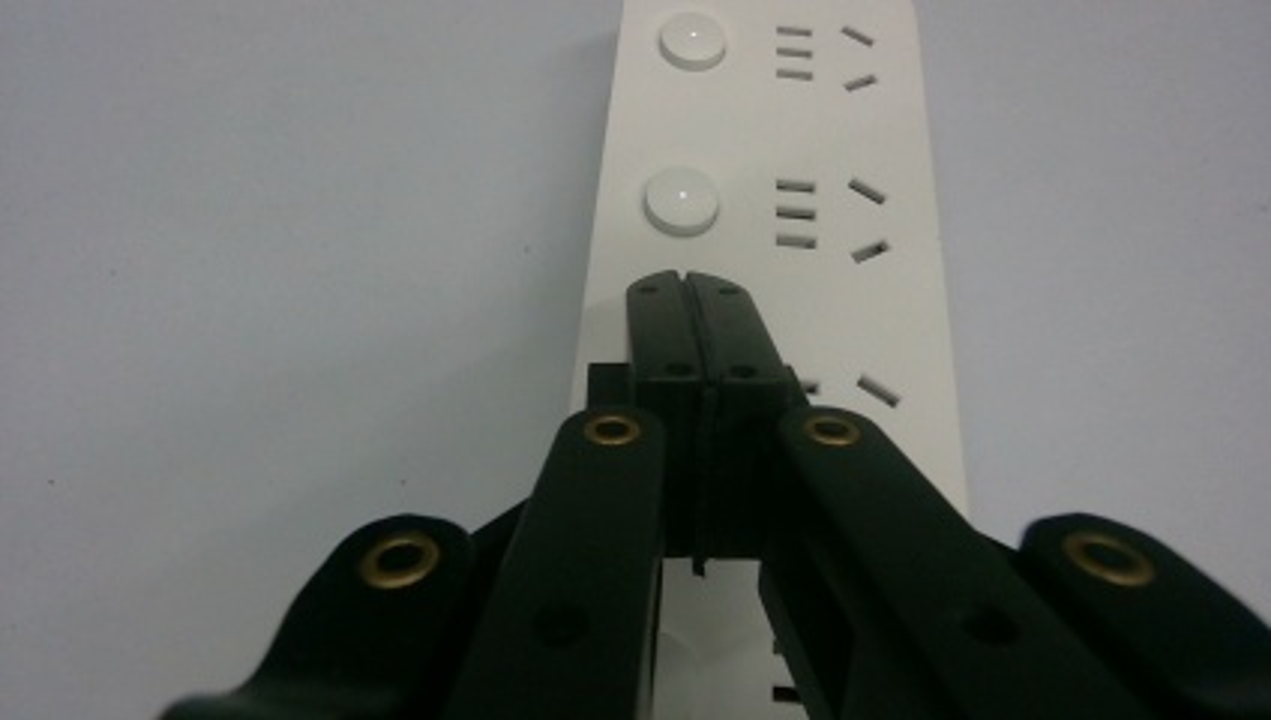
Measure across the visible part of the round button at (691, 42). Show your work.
True size ≈ 1.4 cm
Edges: (660, 42), (723, 42)
Size in pixels = 723 - 660 = 63 px
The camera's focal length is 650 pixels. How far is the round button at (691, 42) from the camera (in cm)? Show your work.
Depth = focal length × true size / size in pixels = 650 × 1.4 / 63 = 14.4 cm
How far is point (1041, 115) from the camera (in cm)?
18.1
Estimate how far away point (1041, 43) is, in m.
0.19
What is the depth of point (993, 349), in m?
0.15
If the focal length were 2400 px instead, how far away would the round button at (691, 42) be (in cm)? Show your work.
Depth = focal length × true size / size in pixels = 2400 × 1.4 / 63 = 53.3 cm
